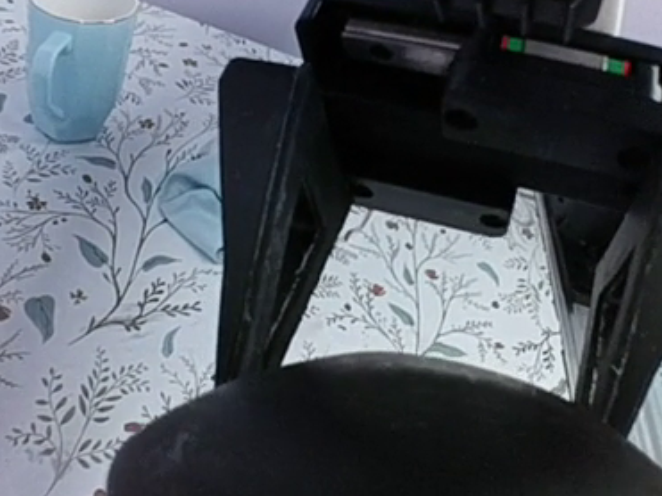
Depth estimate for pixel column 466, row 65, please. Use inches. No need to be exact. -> 5 inches
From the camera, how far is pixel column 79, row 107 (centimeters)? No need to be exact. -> 42 centimeters
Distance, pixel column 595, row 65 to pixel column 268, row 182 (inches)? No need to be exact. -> 3 inches
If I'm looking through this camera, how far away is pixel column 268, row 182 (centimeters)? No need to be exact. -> 13 centimeters
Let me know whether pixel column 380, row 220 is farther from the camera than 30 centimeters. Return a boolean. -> True
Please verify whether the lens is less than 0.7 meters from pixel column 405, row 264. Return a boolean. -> True
